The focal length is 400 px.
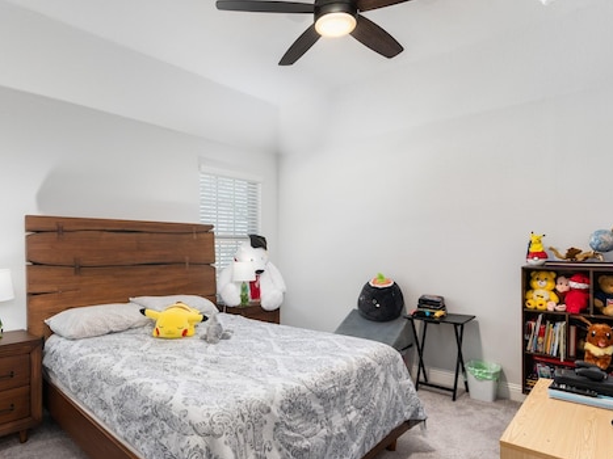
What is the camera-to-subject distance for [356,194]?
4.35 metres

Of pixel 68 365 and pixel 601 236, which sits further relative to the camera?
pixel 601 236

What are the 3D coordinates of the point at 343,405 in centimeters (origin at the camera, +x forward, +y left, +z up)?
(199, -18, -88)

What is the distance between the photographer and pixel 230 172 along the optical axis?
440cm

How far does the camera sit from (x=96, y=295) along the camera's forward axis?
121 inches

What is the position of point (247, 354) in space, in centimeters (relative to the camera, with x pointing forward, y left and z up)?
(225, 34, -72)

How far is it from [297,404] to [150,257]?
7.40ft

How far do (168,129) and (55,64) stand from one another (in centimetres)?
113

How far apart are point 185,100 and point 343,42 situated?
57.0 inches

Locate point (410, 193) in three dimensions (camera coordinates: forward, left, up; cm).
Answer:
(399, -98, 34)

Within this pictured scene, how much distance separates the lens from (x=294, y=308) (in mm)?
4828

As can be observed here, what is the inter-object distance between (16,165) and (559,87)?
404cm

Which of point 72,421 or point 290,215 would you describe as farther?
point 290,215

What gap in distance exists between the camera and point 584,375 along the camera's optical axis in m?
1.74

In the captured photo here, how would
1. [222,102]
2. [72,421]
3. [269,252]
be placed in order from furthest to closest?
[269,252], [222,102], [72,421]

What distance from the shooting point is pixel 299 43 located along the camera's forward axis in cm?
248

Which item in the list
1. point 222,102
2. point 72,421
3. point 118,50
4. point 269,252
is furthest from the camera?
point 269,252

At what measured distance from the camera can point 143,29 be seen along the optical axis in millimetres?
2737

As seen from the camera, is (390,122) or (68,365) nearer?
(68,365)

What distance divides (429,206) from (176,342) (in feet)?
8.45

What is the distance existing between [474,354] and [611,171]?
174 centimetres

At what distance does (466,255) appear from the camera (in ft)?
12.1

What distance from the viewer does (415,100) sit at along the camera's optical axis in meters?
3.73
